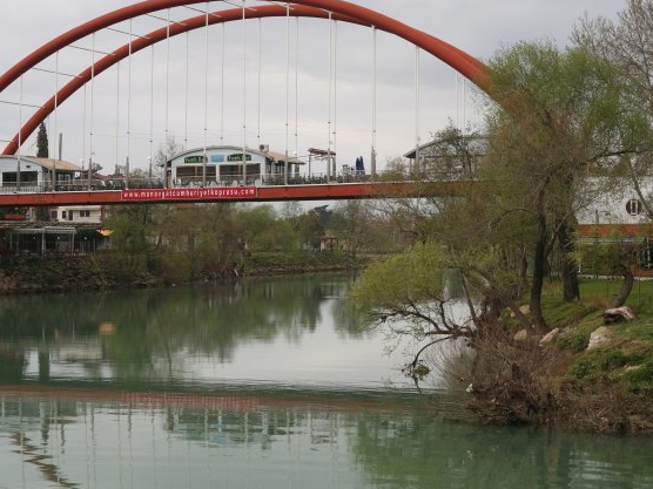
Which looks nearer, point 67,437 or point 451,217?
point 67,437

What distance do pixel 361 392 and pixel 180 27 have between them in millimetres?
36993

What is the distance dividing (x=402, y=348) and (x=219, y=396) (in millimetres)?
10379

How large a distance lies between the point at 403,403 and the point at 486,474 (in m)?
6.25

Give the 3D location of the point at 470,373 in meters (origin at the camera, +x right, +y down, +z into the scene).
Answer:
(3.37, 3.02, 23.16)

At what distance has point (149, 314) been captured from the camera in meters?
50.2

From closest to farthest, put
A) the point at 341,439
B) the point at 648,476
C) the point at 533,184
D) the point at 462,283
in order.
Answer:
the point at 648,476 < the point at 341,439 < the point at 533,184 < the point at 462,283

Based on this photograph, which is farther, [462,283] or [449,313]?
[449,313]

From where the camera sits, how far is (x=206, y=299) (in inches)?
2414

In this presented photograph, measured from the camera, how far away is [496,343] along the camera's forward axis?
21046 mm

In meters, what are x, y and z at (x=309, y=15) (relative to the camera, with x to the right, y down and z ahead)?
(-0.91, -12.21, 52.43)

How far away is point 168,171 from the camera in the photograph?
64.1 metres

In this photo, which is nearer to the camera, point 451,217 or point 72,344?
point 451,217

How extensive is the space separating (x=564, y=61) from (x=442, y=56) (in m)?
17.9

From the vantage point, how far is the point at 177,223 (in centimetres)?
7483

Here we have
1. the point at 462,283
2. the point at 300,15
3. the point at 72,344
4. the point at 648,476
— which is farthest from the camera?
the point at 300,15

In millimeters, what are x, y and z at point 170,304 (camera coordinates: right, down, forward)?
(-9029, 3475, 57105)

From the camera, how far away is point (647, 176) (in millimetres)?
32884

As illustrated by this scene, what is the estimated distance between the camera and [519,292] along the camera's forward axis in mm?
27674

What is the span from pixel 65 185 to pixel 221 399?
1574 inches

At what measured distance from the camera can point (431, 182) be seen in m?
35.3

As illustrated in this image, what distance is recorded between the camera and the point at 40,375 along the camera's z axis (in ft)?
94.9

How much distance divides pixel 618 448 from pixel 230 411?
8.88 meters
